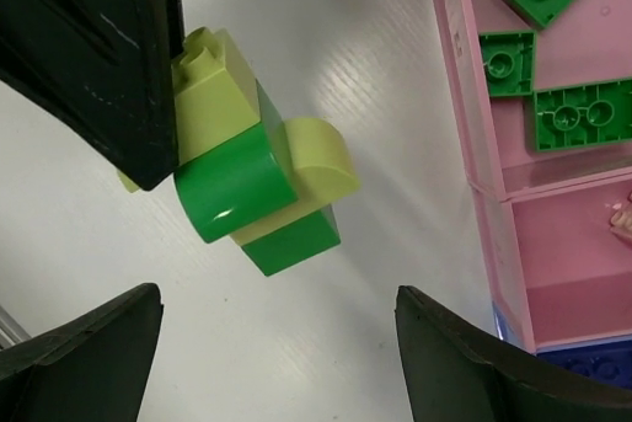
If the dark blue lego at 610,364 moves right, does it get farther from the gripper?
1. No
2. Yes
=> 2
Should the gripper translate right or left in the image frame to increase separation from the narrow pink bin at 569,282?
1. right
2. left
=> 2
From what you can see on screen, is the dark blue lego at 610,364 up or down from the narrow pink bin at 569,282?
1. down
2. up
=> 1
